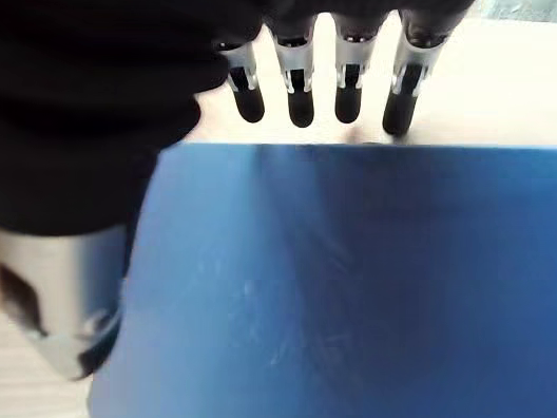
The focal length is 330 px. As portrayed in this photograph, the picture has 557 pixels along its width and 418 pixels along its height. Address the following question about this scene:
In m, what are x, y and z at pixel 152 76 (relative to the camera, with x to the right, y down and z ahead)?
(-0.020, -0.021, 0.054)

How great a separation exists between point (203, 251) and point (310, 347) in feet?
0.221

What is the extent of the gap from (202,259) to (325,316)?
6.5 cm

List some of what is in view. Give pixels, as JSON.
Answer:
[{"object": "blue folder", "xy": [380, 290]}]

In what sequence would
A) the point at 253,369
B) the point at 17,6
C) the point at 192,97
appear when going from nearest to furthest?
the point at 17,6
the point at 192,97
the point at 253,369

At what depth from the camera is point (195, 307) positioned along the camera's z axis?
159mm

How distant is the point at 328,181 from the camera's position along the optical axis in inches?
6.21

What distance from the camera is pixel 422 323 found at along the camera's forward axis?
13.7cm

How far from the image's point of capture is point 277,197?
15.6cm

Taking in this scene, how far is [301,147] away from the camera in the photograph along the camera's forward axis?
0.162m

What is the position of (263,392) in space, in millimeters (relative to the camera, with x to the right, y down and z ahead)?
(-6, 78, 142)

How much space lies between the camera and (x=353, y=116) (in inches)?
6.50

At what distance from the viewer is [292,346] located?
14.4cm

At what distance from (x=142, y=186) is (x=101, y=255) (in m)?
0.017

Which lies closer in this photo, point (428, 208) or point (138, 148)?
point (138, 148)

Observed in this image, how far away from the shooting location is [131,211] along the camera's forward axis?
7.1cm

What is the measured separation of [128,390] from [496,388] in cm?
16.3

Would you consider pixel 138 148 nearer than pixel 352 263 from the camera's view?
Yes
